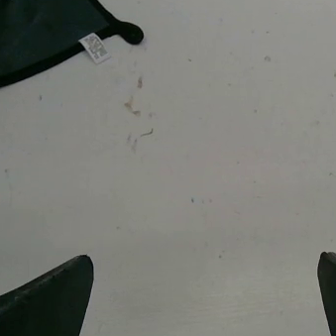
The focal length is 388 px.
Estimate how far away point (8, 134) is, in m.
0.389
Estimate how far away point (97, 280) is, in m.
0.348
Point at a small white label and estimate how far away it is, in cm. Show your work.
Location: (95, 47)
Endpoints: (87, 35), (103, 60)
Size in the image = sqrt((103 - 87)**2 + (60 - 35)**2) = 30 px
True size ~ 3.4 cm
Distance = focal length * true size / size in the image = 388 * 3.4 / 30 = 44.0 cm
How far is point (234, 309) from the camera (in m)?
0.358
